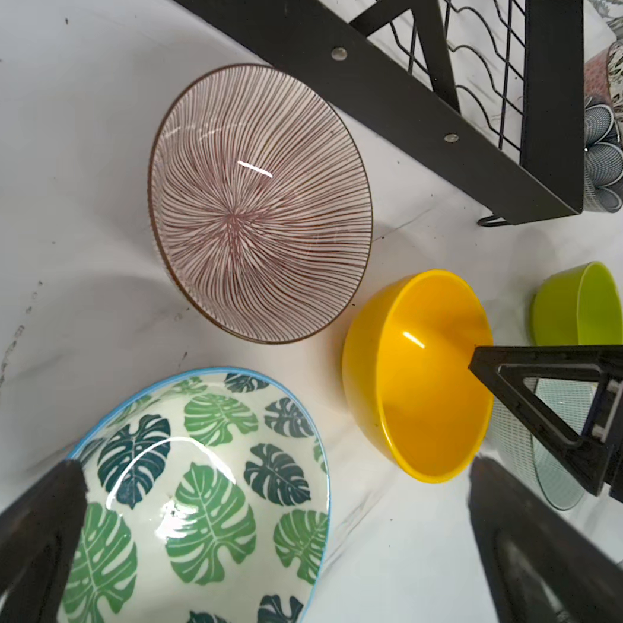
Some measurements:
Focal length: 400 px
In end-effector coordinates, the vertical delta from the gripper's pointing axis to the dish rack at (416,13) is 4 inches up.
The distance from the fingertips to the yellow bowl at (420,404) is 8 inches.
The axial distance from the jaws to the dish rack at (416,13) is 6 inches.
For alignment with the dish rack at (416,13), the direction of travel is right.
